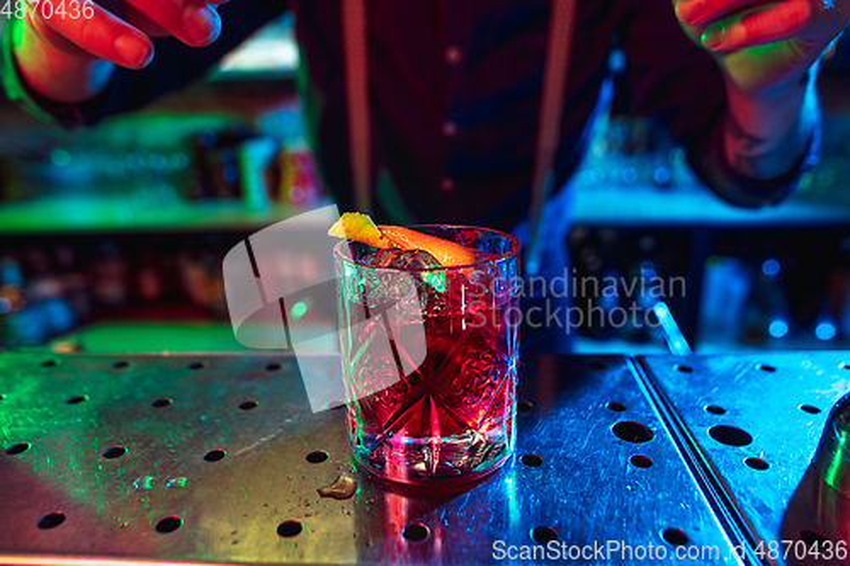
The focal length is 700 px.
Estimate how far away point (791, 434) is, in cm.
35.6
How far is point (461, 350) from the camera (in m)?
0.318
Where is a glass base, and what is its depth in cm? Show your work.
Position in the image: (434, 458)
Opposite edges: (356, 459), (512, 451)
Apparent size = sqrt((512 - 356)^2 + (459 - 451)^2) = 156 px
True size ≈ 7.2 cm
Depth = focal length * true size / apparent size = 700 * 7.2 / 156 = 32.3 cm
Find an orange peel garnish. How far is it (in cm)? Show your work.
Position in the image: (400, 238)
Opposite edges: (335, 223), (475, 259)
Apparent size = sqrt((475 - 335)^2 + (259 - 223)^2) = 145 px
True size ≈ 6.7 cm
Depth = focal length * true size / apparent size = 700 * 6.7 / 145 = 32.3 cm
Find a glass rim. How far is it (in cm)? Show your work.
Position in the image: (441, 269)
Opposite edges: (335, 255), (519, 247)
Apparent size = sqrt((519 - 335)^2 + (255 - 247)^2) = 184 px
True size ≈ 8.5 cm
Depth = focal length * true size / apparent size = 700 * 8.5 / 184 = 32.3 cm
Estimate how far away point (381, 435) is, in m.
0.328
